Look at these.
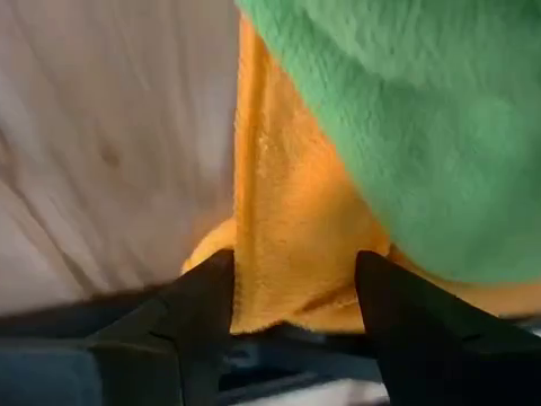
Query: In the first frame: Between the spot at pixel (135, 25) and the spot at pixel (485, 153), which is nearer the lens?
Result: the spot at pixel (135, 25)
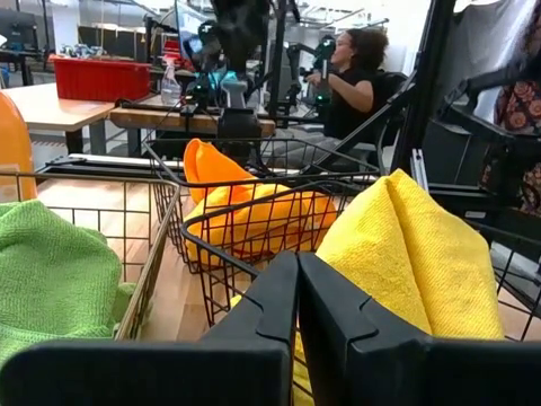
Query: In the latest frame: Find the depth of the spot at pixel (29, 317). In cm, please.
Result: 21 cm
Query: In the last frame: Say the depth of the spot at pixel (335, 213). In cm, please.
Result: 52 cm
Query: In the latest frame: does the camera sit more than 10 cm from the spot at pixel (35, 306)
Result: yes
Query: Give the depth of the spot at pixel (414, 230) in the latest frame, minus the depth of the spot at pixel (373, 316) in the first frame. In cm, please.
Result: 20 cm
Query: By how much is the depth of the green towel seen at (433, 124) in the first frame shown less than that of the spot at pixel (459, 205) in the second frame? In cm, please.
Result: 78 cm
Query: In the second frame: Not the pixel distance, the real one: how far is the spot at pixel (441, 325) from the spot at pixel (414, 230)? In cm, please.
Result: 7 cm
